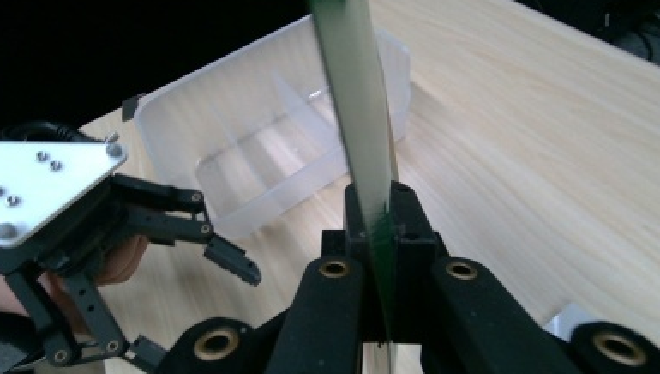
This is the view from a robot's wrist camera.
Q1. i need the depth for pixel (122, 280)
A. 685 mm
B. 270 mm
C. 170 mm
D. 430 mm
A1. B. 270 mm

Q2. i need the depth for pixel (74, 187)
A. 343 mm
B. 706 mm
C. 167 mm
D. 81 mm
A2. C. 167 mm

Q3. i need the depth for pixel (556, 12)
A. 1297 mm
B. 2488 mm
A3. A. 1297 mm

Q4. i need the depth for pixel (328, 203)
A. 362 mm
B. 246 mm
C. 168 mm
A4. A. 362 mm

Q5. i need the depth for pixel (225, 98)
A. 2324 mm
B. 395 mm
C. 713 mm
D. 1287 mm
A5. B. 395 mm

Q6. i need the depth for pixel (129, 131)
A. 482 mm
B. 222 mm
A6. A. 482 mm

